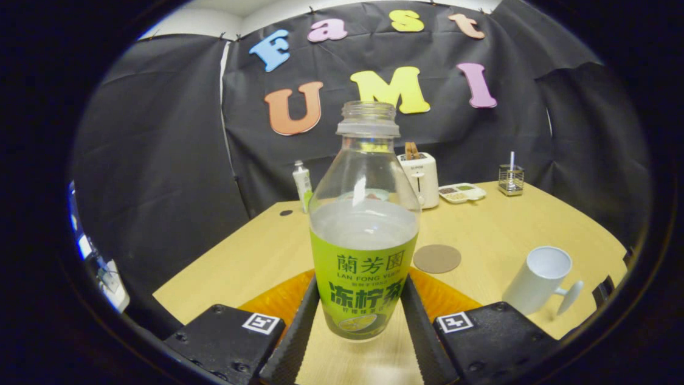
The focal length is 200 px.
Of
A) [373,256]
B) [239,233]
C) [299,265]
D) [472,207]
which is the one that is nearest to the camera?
[373,256]

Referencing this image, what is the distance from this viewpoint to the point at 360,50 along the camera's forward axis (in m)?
0.70

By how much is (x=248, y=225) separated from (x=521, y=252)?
80.7cm

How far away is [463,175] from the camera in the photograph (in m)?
0.76

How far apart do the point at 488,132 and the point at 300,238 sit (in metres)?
0.93

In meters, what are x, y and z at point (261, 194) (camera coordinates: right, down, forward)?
(-0.419, 0.011, 0.952)

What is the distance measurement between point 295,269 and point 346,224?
0.33m

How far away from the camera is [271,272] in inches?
13.86

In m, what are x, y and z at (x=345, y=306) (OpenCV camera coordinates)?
(0.000, 0.073, 0.091)

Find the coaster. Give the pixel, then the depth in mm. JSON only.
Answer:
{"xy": [436, 258], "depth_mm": 304}

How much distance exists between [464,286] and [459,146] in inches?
29.00

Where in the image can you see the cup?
(538, 279)

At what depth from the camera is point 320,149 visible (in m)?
0.85

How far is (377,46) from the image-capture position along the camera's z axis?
681 millimetres

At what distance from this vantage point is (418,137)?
0.77 metres

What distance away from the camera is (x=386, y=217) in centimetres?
8.1

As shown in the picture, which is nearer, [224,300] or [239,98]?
[224,300]

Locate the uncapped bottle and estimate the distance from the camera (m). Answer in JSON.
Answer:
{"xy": [363, 236], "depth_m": 0.079}

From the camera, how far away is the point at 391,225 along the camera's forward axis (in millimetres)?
81

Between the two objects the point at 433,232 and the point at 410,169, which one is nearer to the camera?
the point at 433,232
